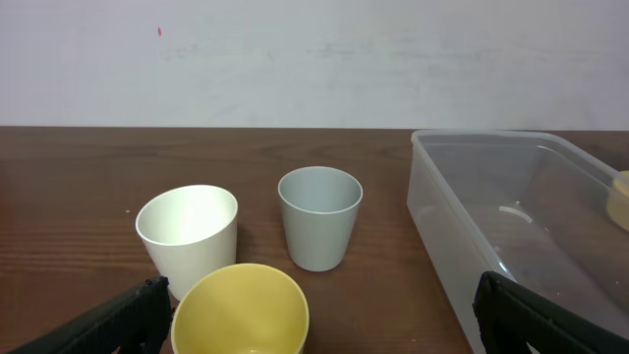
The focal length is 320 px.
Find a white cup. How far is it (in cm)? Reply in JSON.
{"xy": [187, 219], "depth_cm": 29.2}
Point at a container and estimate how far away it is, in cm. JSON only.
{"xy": [512, 192], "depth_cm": 41.3}
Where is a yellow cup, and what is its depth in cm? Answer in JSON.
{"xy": [241, 314], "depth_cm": 22.7}
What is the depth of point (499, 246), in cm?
35.5
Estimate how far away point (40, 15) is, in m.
0.478
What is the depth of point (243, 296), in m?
0.221
